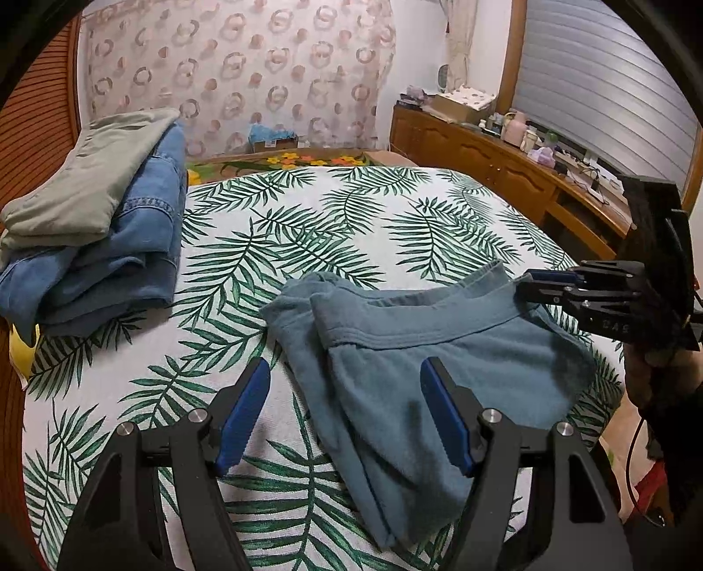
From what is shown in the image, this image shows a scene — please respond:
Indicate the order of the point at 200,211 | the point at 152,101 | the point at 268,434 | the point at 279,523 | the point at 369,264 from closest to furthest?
the point at 279,523 < the point at 268,434 < the point at 369,264 < the point at 200,211 < the point at 152,101

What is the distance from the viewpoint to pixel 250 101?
58.63 inches

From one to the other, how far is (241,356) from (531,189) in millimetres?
1574

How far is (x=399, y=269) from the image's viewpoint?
0.247m

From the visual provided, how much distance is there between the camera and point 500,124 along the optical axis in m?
1.421

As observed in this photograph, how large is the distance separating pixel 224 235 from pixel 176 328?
0.398 feet

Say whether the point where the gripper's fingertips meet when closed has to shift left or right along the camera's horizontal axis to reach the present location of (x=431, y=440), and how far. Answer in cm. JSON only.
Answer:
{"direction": "right", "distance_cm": 4.6}

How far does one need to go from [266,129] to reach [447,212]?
1.840 meters

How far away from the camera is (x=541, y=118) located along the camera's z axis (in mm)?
1205

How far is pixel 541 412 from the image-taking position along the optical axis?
141mm

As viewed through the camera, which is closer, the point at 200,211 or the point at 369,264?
the point at 369,264

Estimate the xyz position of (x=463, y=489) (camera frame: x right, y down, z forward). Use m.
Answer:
(0.059, 0.096, 0.101)

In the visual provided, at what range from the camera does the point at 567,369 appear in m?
0.162

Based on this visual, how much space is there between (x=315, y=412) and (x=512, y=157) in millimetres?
1646

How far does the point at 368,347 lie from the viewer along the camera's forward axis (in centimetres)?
15.6

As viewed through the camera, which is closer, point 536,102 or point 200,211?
point 200,211

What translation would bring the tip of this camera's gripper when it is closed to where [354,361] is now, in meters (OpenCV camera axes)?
(0.006, 0.002, 0.018)

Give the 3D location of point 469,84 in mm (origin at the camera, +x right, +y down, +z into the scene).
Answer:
(1016, -1719, 1542)

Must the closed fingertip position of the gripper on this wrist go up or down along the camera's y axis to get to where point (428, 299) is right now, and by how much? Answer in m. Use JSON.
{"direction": "up", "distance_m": 0.032}

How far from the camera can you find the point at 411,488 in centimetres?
10.8

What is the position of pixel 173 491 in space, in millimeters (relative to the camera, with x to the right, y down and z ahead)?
(-94, 108, 97)

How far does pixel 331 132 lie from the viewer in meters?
1.861

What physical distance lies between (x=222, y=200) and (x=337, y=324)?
0.264m

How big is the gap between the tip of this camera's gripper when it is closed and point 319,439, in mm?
48

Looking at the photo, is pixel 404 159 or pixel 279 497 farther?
pixel 404 159

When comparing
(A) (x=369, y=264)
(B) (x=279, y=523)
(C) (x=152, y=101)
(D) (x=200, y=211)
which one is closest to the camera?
(B) (x=279, y=523)

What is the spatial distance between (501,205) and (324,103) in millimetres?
1863
